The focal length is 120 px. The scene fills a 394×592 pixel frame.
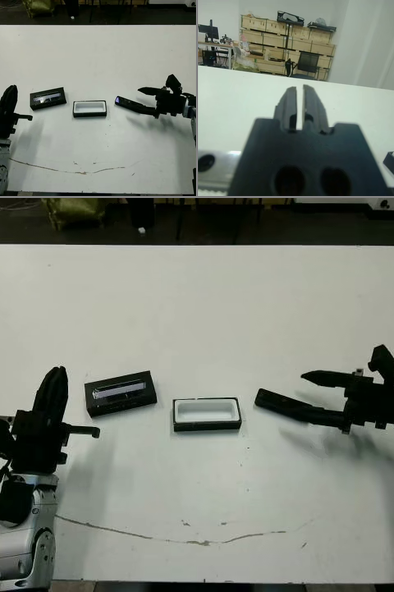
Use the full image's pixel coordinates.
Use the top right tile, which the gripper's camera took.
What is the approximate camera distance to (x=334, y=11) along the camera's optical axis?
2853 millimetres

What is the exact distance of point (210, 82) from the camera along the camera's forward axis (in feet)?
1.371

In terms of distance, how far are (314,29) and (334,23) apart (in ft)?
1.589

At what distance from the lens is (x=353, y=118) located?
322 millimetres

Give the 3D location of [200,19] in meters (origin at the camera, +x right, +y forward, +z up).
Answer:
(-2.777, 3.522, 2.301)

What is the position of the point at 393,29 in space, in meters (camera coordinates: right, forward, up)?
(1.869, 2.211, 1.316)

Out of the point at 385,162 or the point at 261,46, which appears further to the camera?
the point at 261,46

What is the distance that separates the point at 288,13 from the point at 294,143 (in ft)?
11.424

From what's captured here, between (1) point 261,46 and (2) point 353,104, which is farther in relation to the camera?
(1) point 261,46

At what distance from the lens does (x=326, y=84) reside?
0.647m

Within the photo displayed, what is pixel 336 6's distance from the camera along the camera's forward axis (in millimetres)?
2731

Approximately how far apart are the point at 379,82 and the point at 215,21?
15.355 feet

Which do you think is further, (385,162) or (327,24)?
(327,24)

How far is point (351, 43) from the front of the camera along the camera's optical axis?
252.5 cm

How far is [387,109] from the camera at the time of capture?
0.424 m

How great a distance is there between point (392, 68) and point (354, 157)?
2.970 meters

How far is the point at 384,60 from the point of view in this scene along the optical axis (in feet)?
7.862
